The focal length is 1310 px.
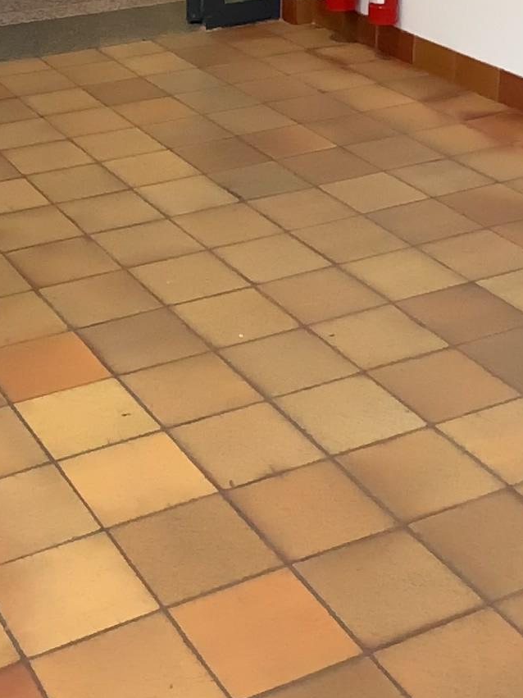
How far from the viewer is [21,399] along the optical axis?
2849 millimetres

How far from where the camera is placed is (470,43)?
15.6 ft

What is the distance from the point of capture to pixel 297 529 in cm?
248

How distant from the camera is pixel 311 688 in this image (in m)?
2.12

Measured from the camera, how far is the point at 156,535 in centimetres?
246

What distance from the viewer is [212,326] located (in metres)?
3.16

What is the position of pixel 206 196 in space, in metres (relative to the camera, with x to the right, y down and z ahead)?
(-0.16, -0.45, 3.86)

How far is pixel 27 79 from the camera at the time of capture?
4.74 m

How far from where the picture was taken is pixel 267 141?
14.0 feet

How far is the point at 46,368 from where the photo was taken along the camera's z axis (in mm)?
2964

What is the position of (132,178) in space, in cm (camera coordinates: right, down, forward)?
(-40, -52, 397)
